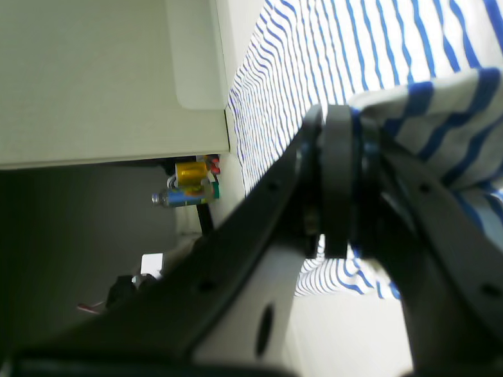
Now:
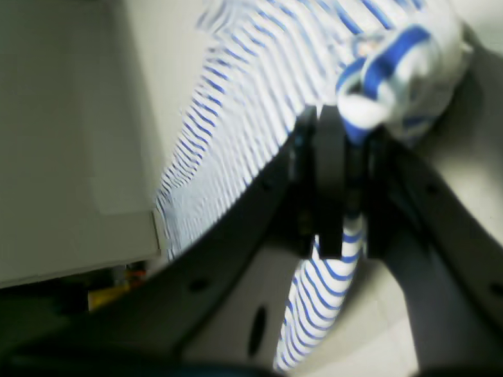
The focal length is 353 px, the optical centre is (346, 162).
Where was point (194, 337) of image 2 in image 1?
on the gripper
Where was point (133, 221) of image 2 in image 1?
[208, 120]
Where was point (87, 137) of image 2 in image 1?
[168, 32]
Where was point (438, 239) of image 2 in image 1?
on the gripper
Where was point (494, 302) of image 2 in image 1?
on the gripper
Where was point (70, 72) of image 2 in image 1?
out of view
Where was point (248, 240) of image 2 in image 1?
on the gripper
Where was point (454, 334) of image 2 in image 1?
on the gripper
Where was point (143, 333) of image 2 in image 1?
on the gripper
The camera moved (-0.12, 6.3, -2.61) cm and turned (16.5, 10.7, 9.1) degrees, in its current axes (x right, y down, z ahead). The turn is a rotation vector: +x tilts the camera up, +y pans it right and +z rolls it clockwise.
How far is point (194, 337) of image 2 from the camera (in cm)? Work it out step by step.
Match in image 1: it moves with the camera, so can't triangulate
Depth ≈ 4.9 cm
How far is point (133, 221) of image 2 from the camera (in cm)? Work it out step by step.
Match in image 1: (208, 120)
Lens distortion: small
With the camera's turn undone = (208, 120) rotated by (-16.5, -10.7, -9.1) degrees = (124, 254)
Shift in y = 254 - 221 = 33 px
Pixels from centre = 254 - 162 = 92 px
Depth = (focal length × move down - pixels from centre × move ahead) / shift = (353 × 6.3 - 92 × (-2.61)) / 33 = (2223.9 - (-240.12)) / 33 = 2464.02 / 33 = 74.7 cm
